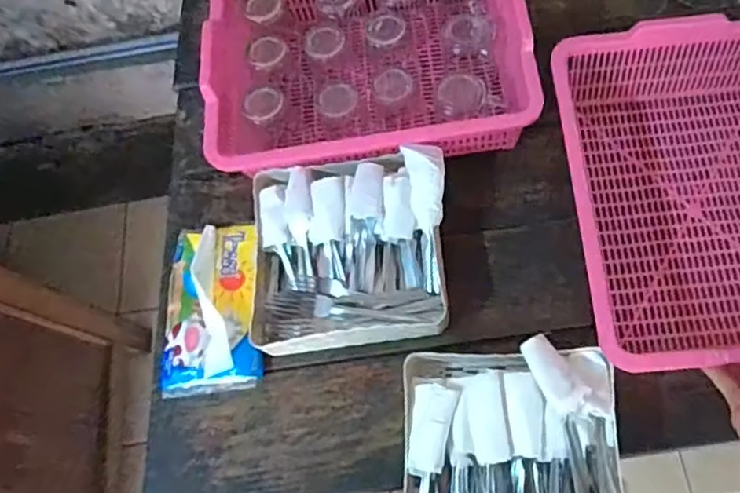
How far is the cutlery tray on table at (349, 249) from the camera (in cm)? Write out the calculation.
Edges: (349, 161), (349, 345)
Actual size ≈ 21.2 cm
Apparent size = 345 − 161 = 184 px
Focal length ≈ 620 px
Distance = focal length × actual size ÷ apparent size = 620 × 21.2 ÷ 184 = 71.4 cm
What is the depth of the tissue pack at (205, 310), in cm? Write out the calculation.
Edges: (206, 225), (214, 392)
Actual size ≈ 19.1 cm
Apparent size = √((214 − 206)² + (392 − 225)²) = 167 px
Distance = focal length × actual size ÷ apparent size = 620 × 19.1 ÷ 167 = 70.9 cm
